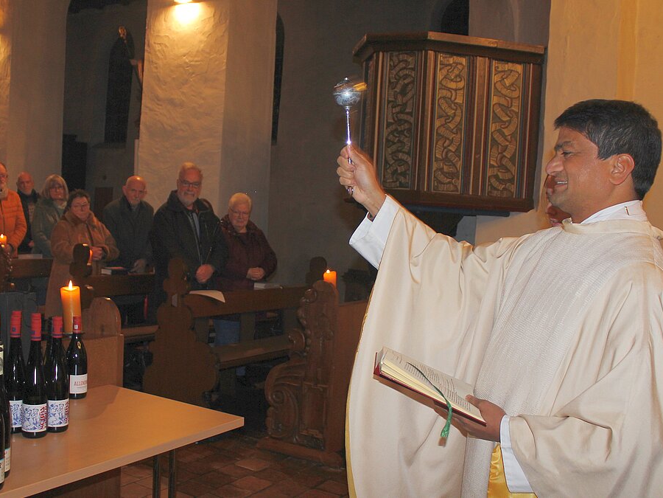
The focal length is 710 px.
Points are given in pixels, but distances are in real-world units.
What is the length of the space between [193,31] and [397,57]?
3882 mm

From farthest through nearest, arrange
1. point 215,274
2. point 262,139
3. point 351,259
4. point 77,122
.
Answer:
point 77,122
point 351,259
point 262,139
point 215,274

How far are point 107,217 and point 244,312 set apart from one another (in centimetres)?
179

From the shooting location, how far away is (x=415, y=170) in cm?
433

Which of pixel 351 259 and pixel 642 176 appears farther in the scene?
pixel 351 259

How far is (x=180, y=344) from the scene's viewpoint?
465 cm

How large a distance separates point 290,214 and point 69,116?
6350 mm

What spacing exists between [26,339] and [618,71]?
12.7 feet

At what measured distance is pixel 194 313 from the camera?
458 centimetres

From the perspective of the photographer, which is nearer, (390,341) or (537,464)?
(537,464)

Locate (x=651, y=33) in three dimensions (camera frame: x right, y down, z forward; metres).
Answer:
(2.23, -1.50, 5.04)

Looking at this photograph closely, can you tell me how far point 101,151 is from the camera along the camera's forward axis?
1425cm

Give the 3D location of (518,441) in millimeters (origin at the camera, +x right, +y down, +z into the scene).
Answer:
(451, 464, 1725)

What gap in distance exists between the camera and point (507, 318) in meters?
2.11

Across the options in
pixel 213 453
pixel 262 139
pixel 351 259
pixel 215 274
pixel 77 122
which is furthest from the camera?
pixel 77 122

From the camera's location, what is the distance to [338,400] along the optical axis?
441 centimetres

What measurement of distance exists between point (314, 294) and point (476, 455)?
2.39 metres

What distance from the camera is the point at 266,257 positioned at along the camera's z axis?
5.80 m

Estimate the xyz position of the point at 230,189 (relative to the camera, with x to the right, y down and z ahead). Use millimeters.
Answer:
(-1075, -625, 7443)

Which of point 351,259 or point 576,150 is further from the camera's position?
point 351,259

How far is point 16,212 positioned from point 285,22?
5688 millimetres

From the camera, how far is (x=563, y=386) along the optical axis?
1.87 meters

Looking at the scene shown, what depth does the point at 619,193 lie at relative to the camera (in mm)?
1955
